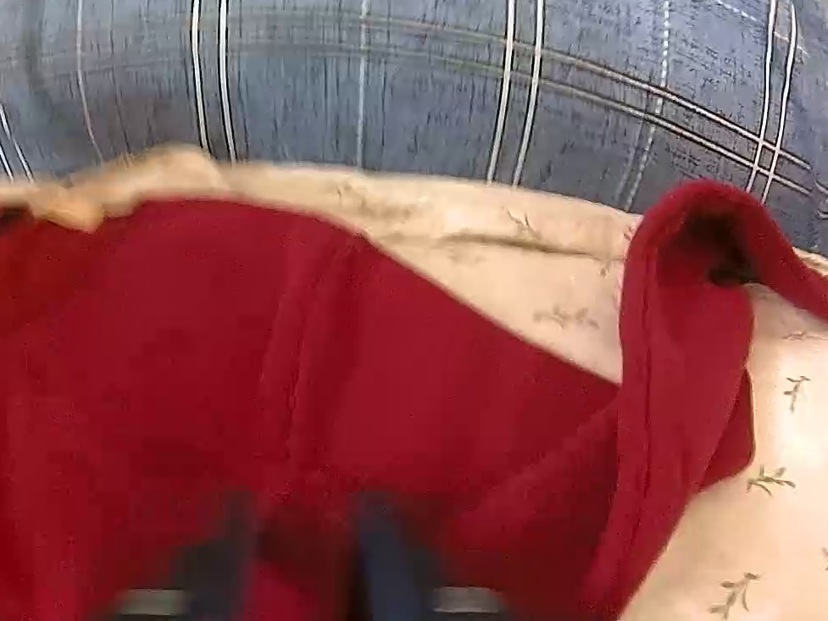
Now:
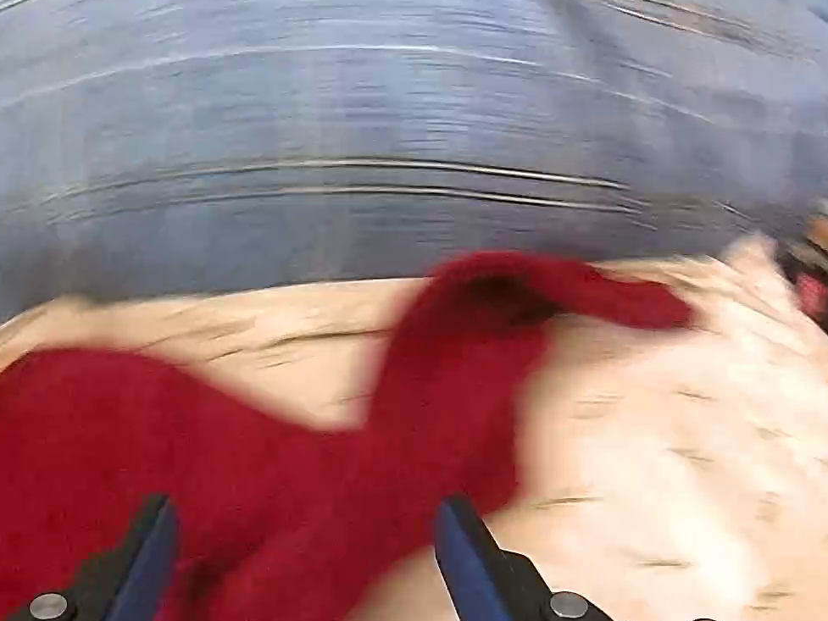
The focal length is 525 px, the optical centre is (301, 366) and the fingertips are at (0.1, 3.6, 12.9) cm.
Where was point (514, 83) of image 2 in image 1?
[729, 28]
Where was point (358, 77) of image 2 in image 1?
out of view
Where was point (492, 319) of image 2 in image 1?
[704, 265]
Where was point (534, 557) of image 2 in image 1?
[743, 543]
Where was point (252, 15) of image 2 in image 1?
out of view
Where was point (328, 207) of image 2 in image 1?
[524, 100]
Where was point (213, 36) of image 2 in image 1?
out of view
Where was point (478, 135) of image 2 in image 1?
[691, 69]
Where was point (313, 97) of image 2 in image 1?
out of view
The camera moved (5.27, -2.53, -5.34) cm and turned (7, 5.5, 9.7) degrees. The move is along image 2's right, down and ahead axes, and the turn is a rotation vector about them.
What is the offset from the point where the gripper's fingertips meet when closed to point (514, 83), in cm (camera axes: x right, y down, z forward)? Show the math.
Match in image 1: (729, 28)
Lens distortion: too large to triangulate
Depth by eye ≈ 25.2 cm
Right of the camera ≈ 12.3 cm
Down from the camera ≈ -16.4 cm
From the fingertips = (right, down, depth) - fingertips = (12.3, -16.4, 25.2) - (0.1, 3.6, 12.9) = (12.2, -20.0, 12.3) cm
If I closed now, would that point be between the fingertips? no
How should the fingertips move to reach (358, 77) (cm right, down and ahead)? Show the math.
Match in image 1: out of view, so can't triangulate
Depth by eye ≈ 26.1 cm
Right of the camera ≈ 3.2 cm
Down from the camera ≈ -16.3 cm
From the fingertips = (right, down, depth) - fingertips = (3.2, -16.3, 26.1) - (0.1, 3.6, 12.9) = (3.1, -19.9, 13.2) cm
If I closed now, would that point be between the fingertips? no
